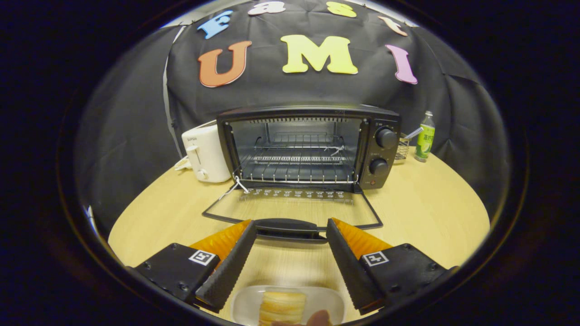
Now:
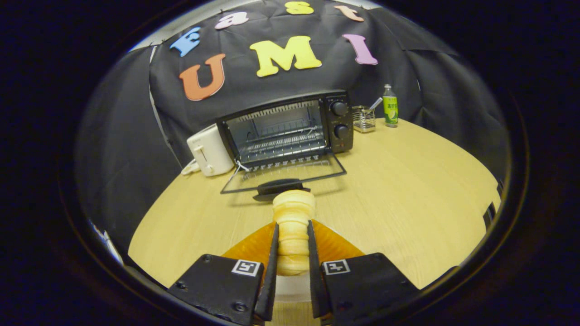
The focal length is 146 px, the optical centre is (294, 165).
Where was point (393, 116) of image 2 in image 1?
[426, 150]
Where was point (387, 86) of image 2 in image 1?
[428, 113]
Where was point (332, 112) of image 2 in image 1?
[376, 142]
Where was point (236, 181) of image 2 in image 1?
[230, 201]
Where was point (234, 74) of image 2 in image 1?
[257, 65]
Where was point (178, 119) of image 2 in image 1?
[186, 104]
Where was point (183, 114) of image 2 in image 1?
[192, 100]
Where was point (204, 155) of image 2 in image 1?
[198, 157]
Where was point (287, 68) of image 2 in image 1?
[318, 68]
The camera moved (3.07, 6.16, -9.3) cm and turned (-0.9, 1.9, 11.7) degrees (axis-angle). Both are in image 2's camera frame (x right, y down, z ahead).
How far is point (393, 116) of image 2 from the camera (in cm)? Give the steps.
Match in image 1: (426, 150)
Lens distortion: too large to triangulate
Depth by eye ≈ 46.9 cm
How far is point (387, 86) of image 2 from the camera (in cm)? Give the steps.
Match in image 1: (428, 113)
Lens distortion: too large to triangulate
Depth by eye ≈ 41.4 cm
